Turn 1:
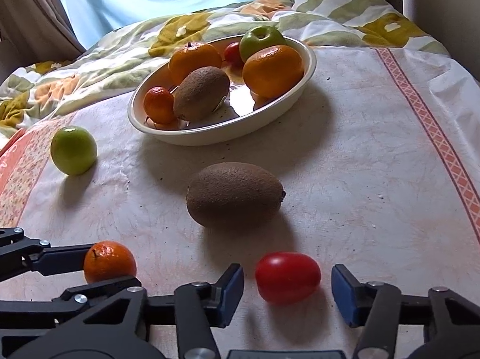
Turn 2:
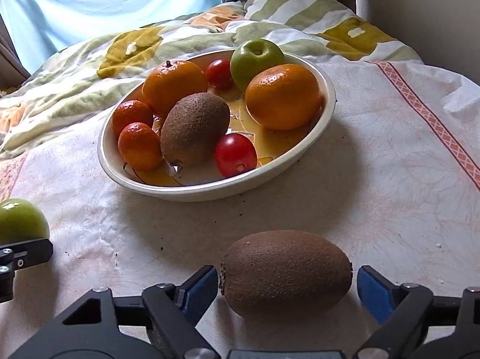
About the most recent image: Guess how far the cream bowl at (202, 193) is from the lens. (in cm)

16.7 centimeters.

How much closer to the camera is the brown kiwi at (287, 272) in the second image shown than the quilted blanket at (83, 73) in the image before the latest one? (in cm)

76.1 centimeters.

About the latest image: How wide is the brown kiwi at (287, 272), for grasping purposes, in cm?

4.0 centimeters.

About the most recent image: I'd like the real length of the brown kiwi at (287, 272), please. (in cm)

5.9 centimeters.

